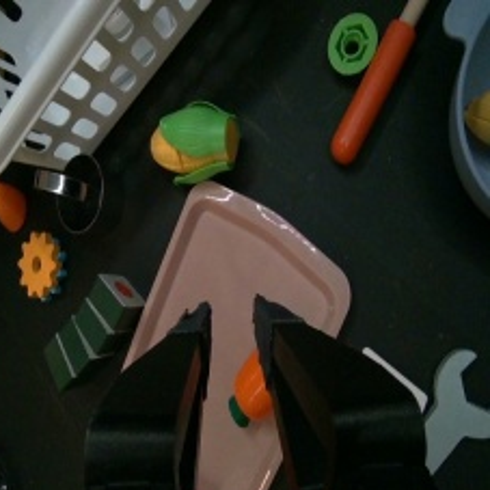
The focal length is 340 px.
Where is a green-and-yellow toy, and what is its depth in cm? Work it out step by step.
Position in the image: (195, 143)
Endpoints: (155, 163), (236, 123)
Apparent size = √((236 − 155)² + (163 − 123)²) = 90 px
Real size ≈ 7.7 cm
Depth = focal length × real size ÷ apparent size = 340 × 7.7 ÷ 90 = 29.1 cm
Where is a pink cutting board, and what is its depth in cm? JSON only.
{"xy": [264, 270], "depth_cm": 28.8}
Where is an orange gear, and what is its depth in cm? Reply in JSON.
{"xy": [39, 264], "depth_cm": 39.2}
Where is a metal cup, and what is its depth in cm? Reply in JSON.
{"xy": [67, 191], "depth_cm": 29.7}
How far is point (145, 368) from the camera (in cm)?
9.2
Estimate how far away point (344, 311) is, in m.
0.25
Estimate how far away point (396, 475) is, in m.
0.07
